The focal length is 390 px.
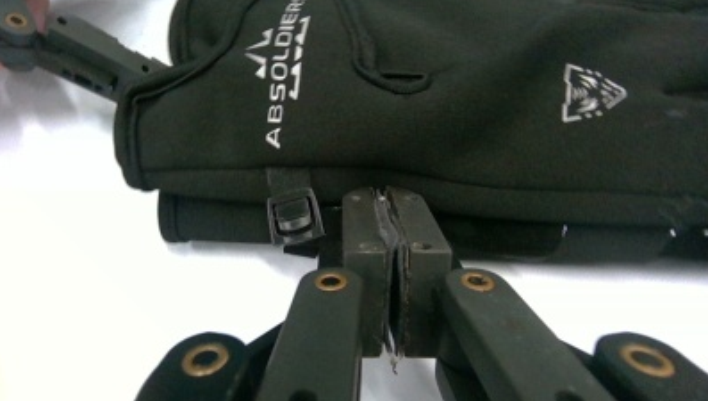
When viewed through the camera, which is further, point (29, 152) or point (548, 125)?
point (29, 152)

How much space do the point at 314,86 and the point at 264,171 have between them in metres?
0.03

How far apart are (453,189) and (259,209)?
0.06 meters

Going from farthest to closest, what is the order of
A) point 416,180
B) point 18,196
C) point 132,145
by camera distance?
1. point 18,196
2. point 132,145
3. point 416,180

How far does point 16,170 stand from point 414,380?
167 mm

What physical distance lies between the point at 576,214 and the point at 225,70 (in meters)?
0.11

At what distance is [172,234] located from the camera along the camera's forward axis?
123 millimetres

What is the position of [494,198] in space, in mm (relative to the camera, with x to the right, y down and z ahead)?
(38, -1, 106)

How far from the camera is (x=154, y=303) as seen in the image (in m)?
0.12

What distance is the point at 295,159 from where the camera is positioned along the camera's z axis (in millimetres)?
109

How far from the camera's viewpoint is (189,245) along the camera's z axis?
0.13 m

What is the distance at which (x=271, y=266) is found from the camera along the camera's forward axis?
0.390ft

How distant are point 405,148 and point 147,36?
0.16m

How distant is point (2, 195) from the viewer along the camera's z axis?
0.469 feet

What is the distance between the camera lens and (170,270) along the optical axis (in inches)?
4.85

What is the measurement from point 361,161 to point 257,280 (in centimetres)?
5.2

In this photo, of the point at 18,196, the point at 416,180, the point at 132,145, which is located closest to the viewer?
the point at 416,180

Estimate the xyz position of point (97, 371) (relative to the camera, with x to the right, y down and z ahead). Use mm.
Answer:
(-74, 49, 109)

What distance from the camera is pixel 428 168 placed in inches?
3.77

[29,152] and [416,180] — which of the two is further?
[29,152]

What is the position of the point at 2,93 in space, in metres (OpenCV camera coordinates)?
(-0.159, -0.049, 0.171)

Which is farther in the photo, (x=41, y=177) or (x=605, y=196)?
(x=41, y=177)

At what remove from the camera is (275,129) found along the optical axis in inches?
4.30
